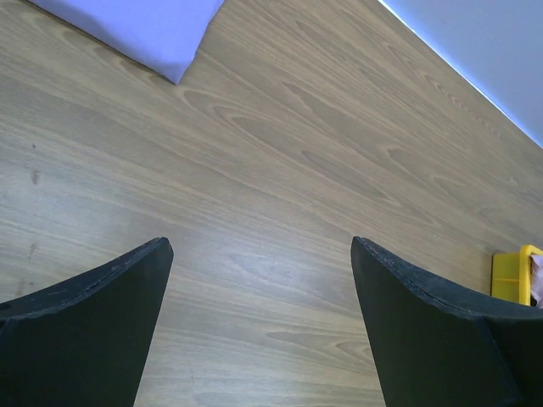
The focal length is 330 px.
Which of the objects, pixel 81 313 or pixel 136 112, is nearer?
pixel 81 313

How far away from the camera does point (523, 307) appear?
71mm

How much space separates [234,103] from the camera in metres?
0.370

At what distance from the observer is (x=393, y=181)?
48.5 cm

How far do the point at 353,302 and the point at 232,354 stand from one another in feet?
0.553

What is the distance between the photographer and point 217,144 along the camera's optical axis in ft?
1.161

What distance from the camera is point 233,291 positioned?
0.341m

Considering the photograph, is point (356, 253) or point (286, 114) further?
point (286, 114)

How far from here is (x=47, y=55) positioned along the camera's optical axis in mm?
285

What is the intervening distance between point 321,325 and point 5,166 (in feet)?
1.125

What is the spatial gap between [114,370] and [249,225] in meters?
0.264

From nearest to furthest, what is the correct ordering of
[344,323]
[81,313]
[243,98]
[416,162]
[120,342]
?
[81,313]
[120,342]
[243,98]
[344,323]
[416,162]

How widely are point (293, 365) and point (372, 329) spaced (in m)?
0.273

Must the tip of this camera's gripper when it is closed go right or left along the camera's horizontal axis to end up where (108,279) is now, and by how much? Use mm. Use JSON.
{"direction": "left", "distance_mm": 42}

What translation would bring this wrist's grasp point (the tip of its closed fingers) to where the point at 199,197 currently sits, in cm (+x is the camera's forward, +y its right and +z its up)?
(18.7, -6.9, 2.7)

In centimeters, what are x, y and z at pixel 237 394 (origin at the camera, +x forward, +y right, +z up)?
(32.9, -3.7, -18.6)

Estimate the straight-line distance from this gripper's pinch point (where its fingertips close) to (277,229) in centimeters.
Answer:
22.7

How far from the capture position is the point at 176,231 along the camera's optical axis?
0.320m

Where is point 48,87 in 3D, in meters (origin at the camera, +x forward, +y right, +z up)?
(0.282, -0.193, 0.104)

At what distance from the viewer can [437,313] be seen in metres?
0.074

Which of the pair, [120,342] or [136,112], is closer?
[120,342]

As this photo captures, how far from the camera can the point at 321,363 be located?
1.256ft

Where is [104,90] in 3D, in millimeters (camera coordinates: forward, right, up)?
(304, -156, 109)

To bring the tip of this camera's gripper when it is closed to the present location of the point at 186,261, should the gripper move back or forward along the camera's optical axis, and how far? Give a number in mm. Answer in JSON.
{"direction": "forward", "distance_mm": 172}

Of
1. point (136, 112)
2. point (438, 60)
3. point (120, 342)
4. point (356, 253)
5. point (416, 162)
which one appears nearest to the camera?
point (120, 342)

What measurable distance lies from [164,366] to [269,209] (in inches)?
7.35

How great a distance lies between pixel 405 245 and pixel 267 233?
230 millimetres
